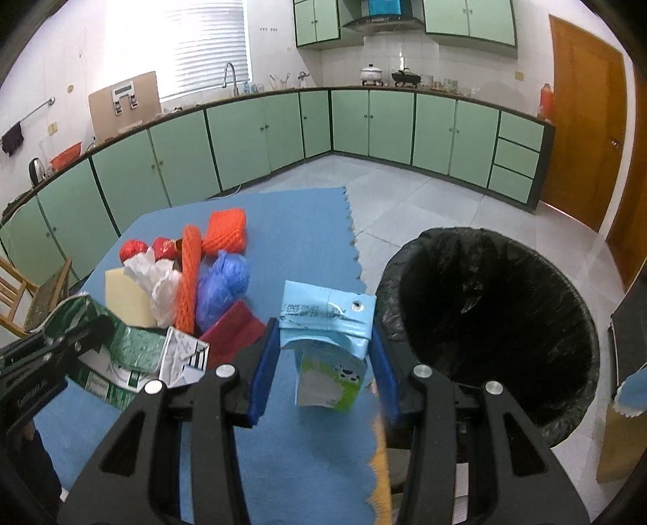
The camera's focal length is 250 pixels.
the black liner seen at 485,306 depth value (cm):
37.9
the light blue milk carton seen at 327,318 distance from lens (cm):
11.2
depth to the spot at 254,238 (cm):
40.4
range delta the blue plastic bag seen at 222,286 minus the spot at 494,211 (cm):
-122.2
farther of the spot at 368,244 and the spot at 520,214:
spot at 520,214
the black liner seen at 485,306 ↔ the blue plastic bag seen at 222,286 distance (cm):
42.3
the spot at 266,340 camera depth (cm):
9.7
